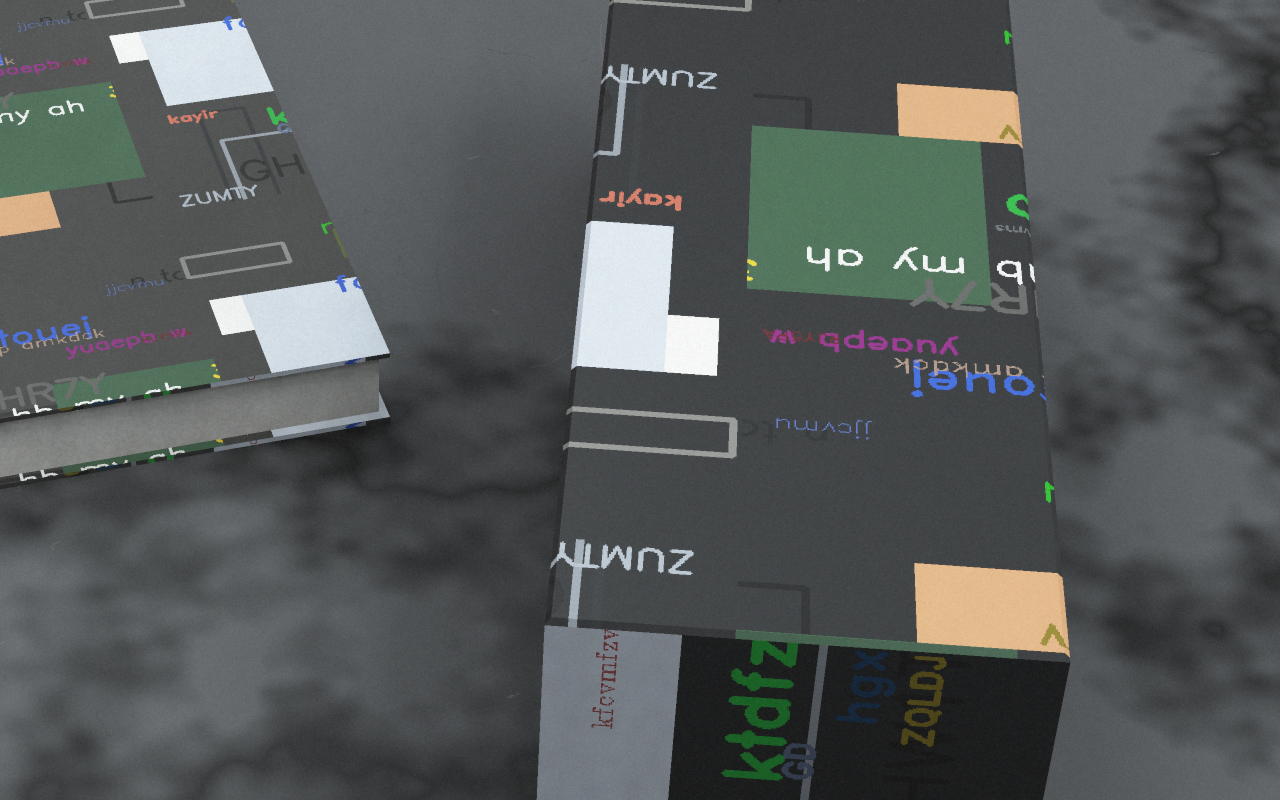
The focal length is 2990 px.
- Less than 40 inches from the camera: is that where the spot at (589, 353) is? Answer yes or no.
- yes
- Which is nearer in depth, the spot at (370, 72) or the spot at (582, 313)? Answer in a sentence.
- Of the spot at (370, 72) and the spot at (582, 313), the camera is closer to the spot at (582, 313).
- Depth reading at the spot at (1071, 614) (inches)? Answer in a sentence.
- The spot at (1071, 614) lies at roughly 20.0 inches from the camera.
- Length of the straight line joining the spot at (582, 313) and the spot at (370, 72) (inches)? Answer in a sentence.
- The 3D distance between the spot at (582, 313) and the spot at (370, 72) comes to 7.6 inches.
- How distant is the spot at (589, 353) from the spot at (133, 671) (inches)? Answer in a sentence.
- Taking depth into account, the spot at (133, 671) and the spot at (589, 353) are 4.0 inches apart.
- Can you tell how far the spot at (133, 671) is from the camera (inches)? Answer in a sentence.
- The spot at (133, 671) appears at a camera distance of 19.1 inches.
